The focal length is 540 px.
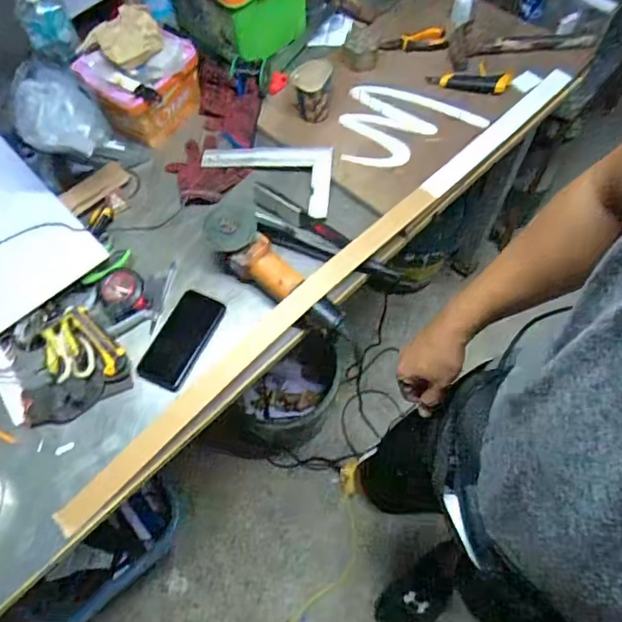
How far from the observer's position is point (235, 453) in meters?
1.453

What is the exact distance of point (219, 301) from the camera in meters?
0.915

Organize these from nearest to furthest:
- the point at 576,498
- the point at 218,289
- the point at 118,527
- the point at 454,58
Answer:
the point at 576,498, the point at 218,289, the point at 454,58, the point at 118,527

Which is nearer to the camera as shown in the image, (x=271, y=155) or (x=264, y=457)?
(x=271, y=155)

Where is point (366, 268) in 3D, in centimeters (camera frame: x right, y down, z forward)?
(9.2, -7.1, 90.4)

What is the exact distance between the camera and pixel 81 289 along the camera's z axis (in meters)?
0.912

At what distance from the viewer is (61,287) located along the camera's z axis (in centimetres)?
90.2

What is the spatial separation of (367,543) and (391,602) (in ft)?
0.479

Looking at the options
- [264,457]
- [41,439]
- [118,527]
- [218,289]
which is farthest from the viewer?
[264,457]

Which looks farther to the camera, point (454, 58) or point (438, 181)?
point (454, 58)

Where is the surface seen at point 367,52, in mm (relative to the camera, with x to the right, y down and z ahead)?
(114, -520, 1080)

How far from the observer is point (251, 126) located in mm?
1101

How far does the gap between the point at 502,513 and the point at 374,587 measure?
1.012 meters

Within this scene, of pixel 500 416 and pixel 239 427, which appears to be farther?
pixel 239 427

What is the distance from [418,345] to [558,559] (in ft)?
0.908

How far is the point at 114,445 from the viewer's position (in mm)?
792

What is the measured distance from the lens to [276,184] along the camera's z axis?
99.9cm

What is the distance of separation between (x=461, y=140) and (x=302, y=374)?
76.2 centimetres

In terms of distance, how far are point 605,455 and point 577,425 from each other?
2.9 centimetres

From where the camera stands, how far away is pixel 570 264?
54.7cm

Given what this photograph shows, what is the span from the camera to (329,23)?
44.60 inches

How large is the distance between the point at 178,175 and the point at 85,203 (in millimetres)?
182

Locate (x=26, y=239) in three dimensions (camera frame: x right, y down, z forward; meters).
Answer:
(-0.495, -0.124, 0.917)
